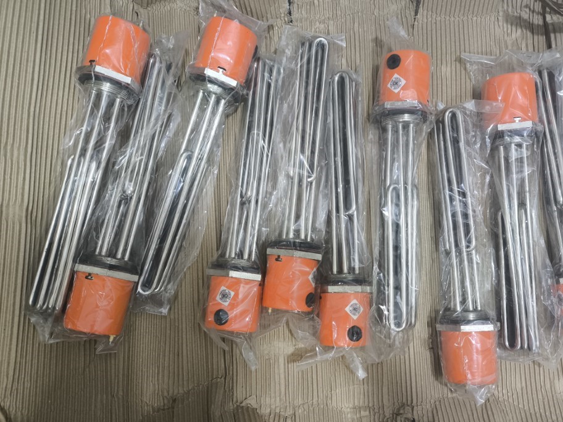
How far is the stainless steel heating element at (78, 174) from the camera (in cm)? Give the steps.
Opposite edges: (109, 71), (57, 315)
Actual size ~ 34.8 cm
Size in pixels = sqrt((109 - 57)**2 + (315 - 71)**2) = 249 px
Focal length ~ 460 px
Distance = focal length * actual size / size in pixels = 460 * 34.8 / 249 = 64.3 cm
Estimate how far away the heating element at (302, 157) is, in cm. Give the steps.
Opposite edges: (321, 37), (286, 311)
Actual size ~ 40.9 cm
Size in pixels = sqrt((321 - 286)**2 + (311 - 37)**2) = 276 px
Distance = focal length * actual size / size in pixels = 460 * 40.9 / 276 = 68.2 cm
